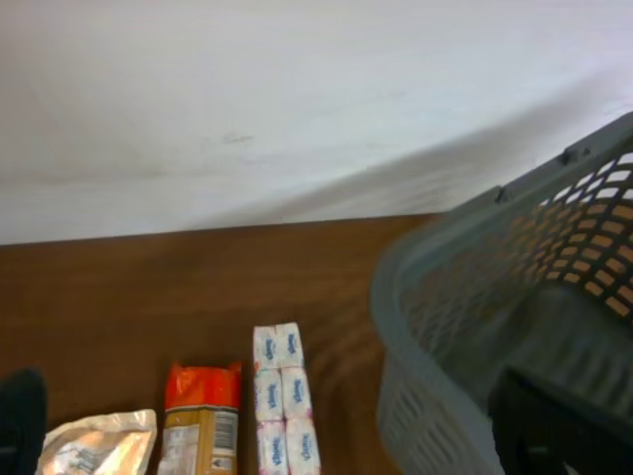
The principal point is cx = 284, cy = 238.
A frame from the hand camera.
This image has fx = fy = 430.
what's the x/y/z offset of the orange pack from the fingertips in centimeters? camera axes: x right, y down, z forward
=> -8.9, 13.7, 39.1
